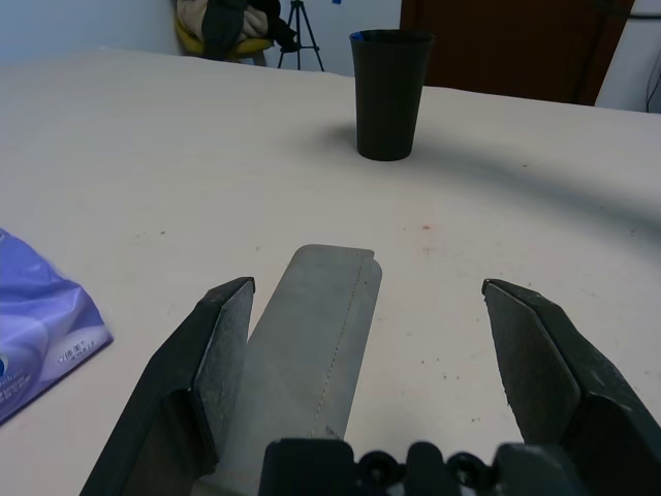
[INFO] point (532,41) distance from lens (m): 1.719
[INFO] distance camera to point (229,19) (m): 1.442
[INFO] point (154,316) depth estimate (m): 0.250
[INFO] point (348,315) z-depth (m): 0.214
